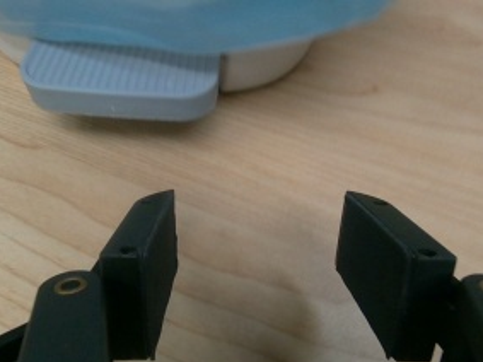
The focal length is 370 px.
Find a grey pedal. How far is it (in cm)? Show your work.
Location: (120, 81)
Opposite edges: (23, 75), (217, 90)
Size in pixels = √((217 - 23)² + (90 - 75)²) = 195 px
Real size ≈ 6.3 cm
Distance from the camera = focal length · real size / size in pixels = 370 · 6.3 / 195 = 12.0 cm
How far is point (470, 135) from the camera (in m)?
0.164
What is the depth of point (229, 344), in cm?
11.4
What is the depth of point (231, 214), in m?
0.137
